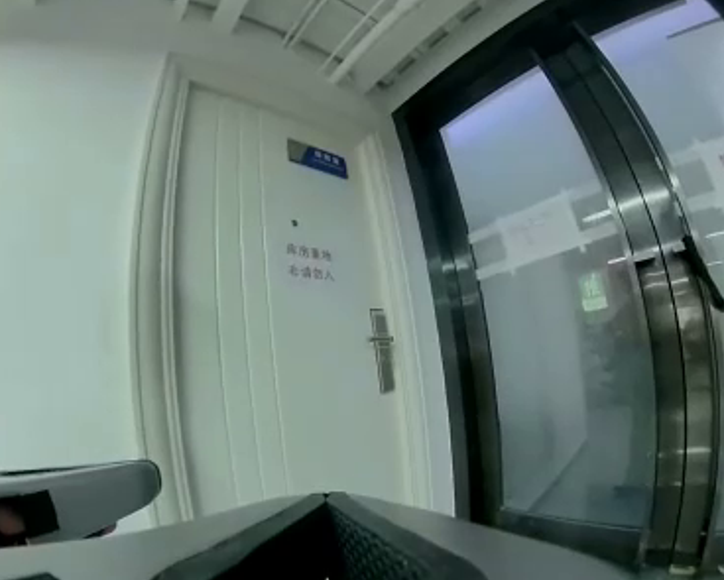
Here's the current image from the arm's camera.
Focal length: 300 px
What is the depth separation between the surface at <154, 172> and the surface at <573, 329>, the farther of the two?
312 mm.
what depth is the surface at <364, 293> at
1165 mm.
Can you tell me whether the surface at <294, 404> or the surface at <581, 331> is closer to the camera?
The surface at <294, 404>.
From where this photo was taken, how far away is the surface at <420, 291>?
1325 mm.
